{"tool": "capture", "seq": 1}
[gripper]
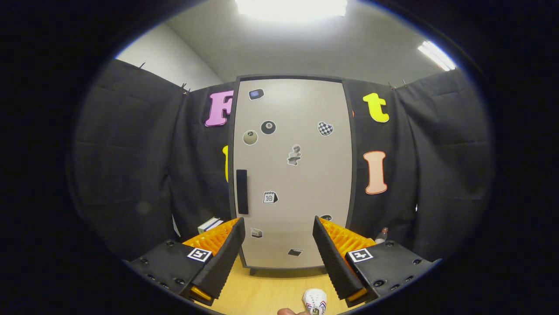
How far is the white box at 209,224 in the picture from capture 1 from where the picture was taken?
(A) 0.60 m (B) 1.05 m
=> (A) 0.60 m
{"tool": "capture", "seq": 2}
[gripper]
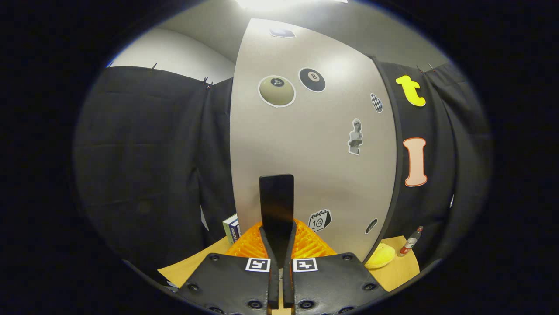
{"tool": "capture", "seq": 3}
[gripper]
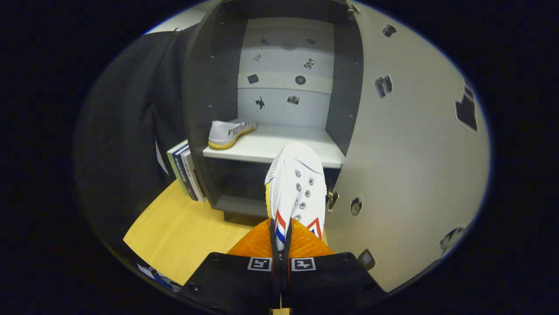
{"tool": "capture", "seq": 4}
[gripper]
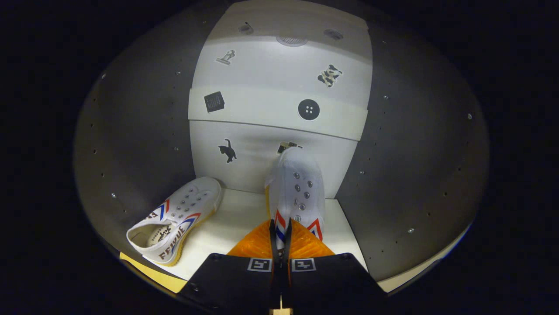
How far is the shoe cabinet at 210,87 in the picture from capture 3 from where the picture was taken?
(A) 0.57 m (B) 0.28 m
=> (B) 0.28 m
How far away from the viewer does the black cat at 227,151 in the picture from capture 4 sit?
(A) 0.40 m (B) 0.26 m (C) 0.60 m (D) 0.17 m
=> (B) 0.26 m
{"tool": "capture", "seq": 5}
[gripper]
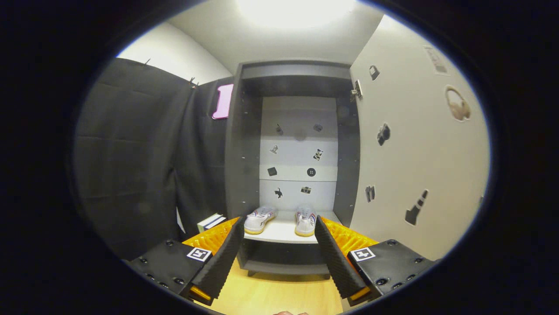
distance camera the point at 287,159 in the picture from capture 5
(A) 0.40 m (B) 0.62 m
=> (B) 0.62 m
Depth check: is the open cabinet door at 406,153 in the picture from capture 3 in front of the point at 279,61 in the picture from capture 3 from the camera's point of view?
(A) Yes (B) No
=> (A) Yes
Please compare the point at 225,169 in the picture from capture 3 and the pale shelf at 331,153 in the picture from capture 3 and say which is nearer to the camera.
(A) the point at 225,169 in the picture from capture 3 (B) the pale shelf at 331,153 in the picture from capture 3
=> (B) the pale shelf at 331,153 in the picture from capture 3
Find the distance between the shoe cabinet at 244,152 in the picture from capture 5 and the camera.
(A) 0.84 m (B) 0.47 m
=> (B) 0.47 m
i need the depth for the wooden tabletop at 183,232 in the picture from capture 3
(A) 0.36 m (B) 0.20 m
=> (A) 0.36 m
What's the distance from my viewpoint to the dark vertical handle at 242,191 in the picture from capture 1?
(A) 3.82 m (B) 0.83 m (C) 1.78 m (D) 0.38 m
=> (D) 0.38 m
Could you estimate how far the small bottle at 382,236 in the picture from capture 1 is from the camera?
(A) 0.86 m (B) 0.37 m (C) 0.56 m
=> (C) 0.56 m
